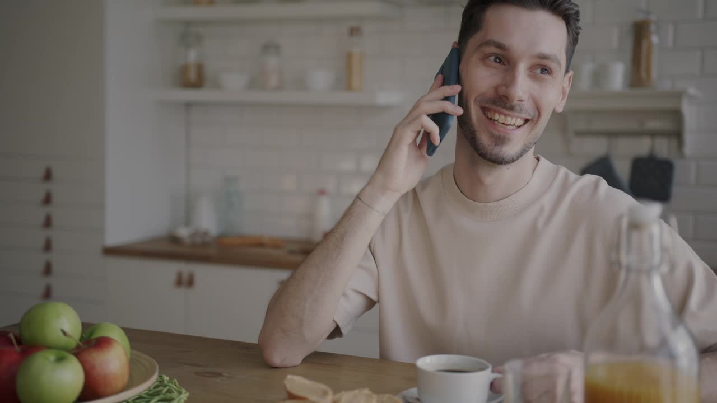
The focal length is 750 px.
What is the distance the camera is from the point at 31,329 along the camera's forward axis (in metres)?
1.19

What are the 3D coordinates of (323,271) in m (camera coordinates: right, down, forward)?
(-0.08, 0.16, 1.67)

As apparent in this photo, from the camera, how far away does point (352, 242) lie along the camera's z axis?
168cm

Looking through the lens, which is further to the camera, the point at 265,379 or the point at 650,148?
the point at 650,148

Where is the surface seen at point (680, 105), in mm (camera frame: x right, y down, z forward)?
(1368, -408, 3188)

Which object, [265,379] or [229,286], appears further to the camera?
[229,286]

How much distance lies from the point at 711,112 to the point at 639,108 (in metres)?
0.34

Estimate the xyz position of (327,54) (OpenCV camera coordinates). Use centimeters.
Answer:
(-16, -78, 395)

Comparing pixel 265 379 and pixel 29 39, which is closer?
pixel 265 379

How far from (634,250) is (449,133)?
2.84 metres

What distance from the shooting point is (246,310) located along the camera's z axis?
11.6 ft

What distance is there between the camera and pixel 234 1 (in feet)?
13.5

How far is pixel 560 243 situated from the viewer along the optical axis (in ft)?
5.67

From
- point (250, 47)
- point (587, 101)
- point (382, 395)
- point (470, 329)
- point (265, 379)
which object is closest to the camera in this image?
point (382, 395)

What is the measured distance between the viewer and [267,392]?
4.56 ft

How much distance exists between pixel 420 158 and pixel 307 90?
217 cm

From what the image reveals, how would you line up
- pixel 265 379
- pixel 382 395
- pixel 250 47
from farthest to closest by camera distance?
pixel 250 47, pixel 265 379, pixel 382 395

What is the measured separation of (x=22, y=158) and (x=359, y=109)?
5.73ft

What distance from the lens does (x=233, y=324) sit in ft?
11.8

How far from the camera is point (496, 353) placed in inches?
67.4

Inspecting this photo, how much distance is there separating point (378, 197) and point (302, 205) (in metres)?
2.38

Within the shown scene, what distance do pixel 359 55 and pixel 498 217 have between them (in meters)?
2.14

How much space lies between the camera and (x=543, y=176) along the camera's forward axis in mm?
1820
